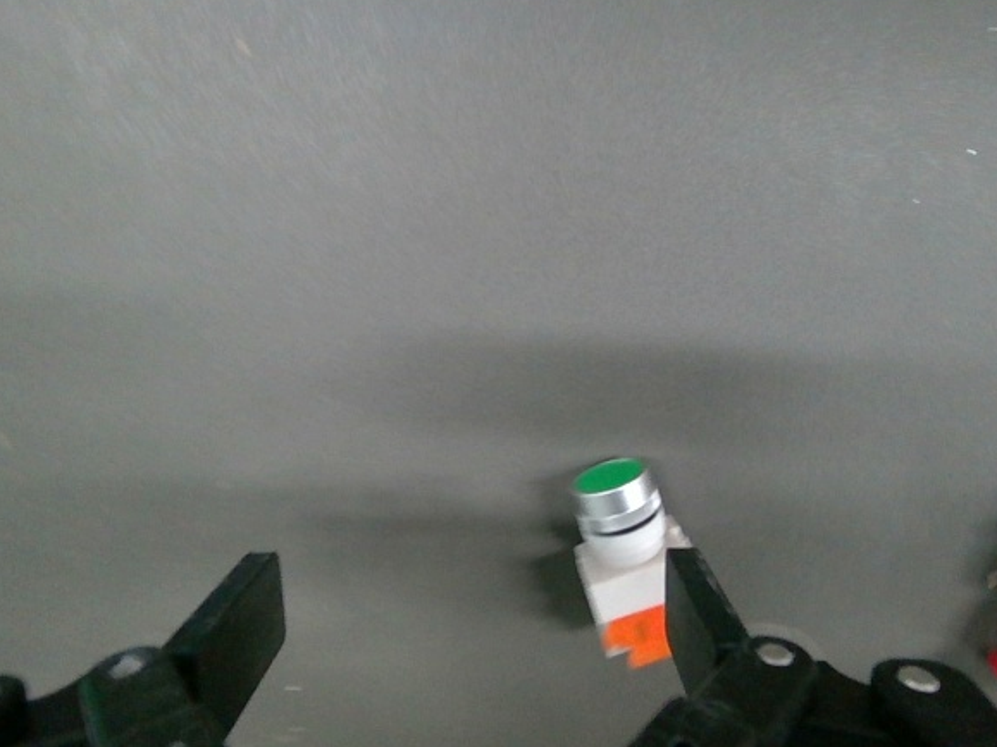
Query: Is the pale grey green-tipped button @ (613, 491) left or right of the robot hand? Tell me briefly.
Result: Pretty sure it's right.
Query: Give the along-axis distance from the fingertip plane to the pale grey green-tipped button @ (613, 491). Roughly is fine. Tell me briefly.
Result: Approx. 2 in.
